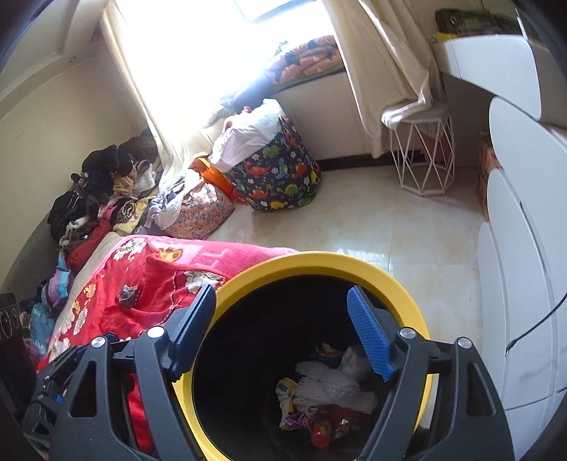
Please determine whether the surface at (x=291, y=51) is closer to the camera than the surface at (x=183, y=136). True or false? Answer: True.
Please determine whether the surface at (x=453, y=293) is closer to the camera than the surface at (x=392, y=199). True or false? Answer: True.
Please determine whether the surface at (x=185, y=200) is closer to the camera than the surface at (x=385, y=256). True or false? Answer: False.
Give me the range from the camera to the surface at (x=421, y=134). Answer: 76.1 cm.
